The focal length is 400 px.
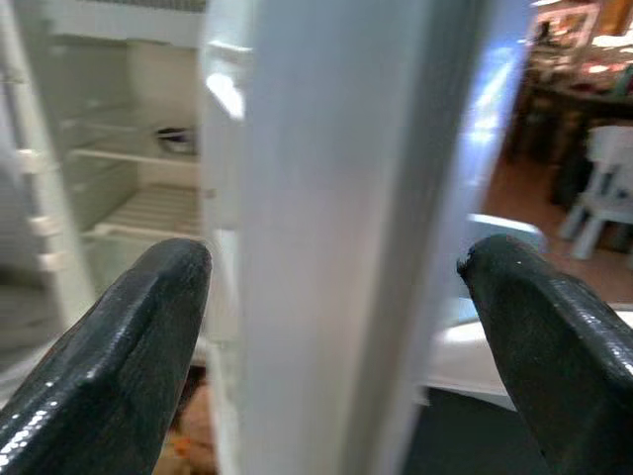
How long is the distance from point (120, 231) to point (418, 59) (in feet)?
2.756

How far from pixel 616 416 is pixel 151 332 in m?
0.072

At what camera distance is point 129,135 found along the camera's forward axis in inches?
35.45

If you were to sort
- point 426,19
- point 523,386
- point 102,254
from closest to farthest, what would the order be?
point 523,386, point 426,19, point 102,254

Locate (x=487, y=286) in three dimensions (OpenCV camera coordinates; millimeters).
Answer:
(39, 12, 90)

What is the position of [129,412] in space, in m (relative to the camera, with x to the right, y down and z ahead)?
(-0.029, 0.028, 0.062)

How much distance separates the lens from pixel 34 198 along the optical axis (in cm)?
73.0

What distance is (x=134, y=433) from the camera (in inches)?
2.49

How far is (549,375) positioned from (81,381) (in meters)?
0.076

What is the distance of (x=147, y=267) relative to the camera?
77 millimetres

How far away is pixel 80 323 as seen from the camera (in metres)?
0.065

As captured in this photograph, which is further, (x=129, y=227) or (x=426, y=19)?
(x=129, y=227)

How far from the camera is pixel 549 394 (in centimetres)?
7.0

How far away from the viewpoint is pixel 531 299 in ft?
0.242

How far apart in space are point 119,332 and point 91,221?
37.11 inches

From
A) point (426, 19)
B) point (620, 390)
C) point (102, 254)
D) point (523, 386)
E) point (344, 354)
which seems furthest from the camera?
point (102, 254)

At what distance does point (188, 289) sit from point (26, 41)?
804 mm

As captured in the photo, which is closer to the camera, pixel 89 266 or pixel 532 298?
pixel 532 298

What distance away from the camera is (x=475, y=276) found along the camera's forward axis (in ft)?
0.313

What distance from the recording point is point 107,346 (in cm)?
6.0

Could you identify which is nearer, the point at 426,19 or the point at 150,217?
the point at 426,19

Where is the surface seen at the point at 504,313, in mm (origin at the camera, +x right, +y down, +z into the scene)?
(40, 16, 83)

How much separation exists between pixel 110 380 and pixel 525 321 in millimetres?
73
